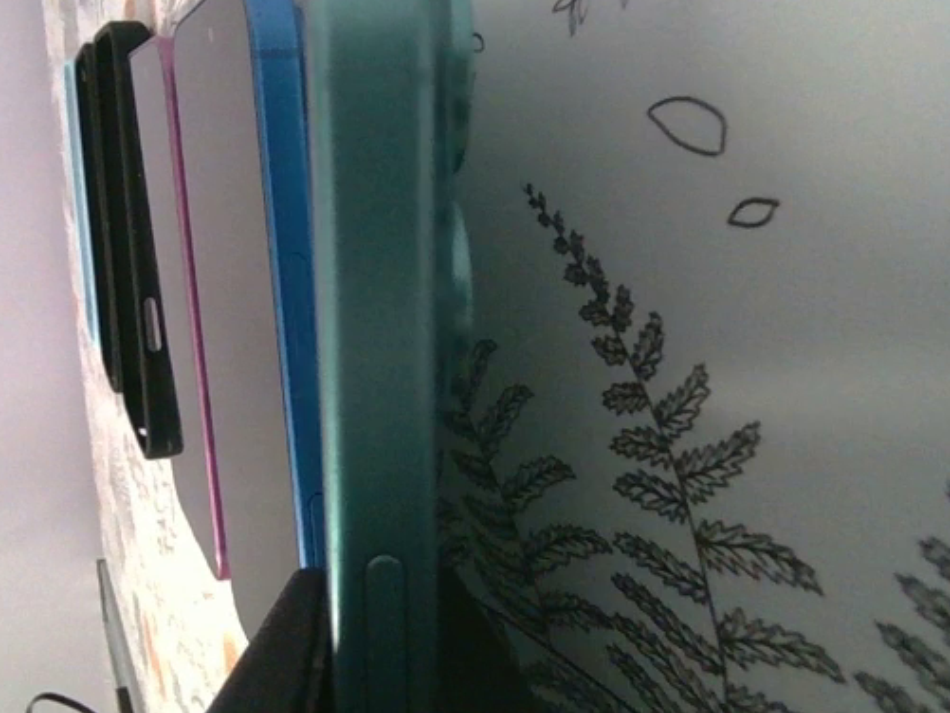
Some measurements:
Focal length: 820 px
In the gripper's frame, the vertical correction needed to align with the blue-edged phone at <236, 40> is 0.06 metres up.
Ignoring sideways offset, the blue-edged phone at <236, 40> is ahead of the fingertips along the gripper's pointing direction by 0.07 metres.
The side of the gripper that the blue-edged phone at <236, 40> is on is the left.
